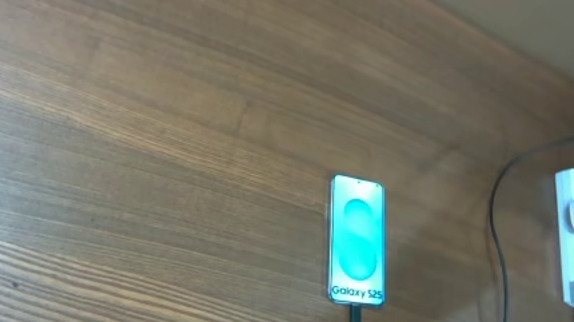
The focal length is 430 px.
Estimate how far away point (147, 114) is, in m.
0.435
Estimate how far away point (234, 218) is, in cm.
44.6
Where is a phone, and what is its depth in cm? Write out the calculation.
Location: (355, 210)
Opposite edges: (357, 178), (357, 303)
Size in the image = 303 - 178 = 125 px
Real size ≈ 14.4 cm
Distance from the camera = focal length · real size / size in the image = 430 · 14.4 / 125 = 49.5 cm
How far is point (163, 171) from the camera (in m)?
0.428
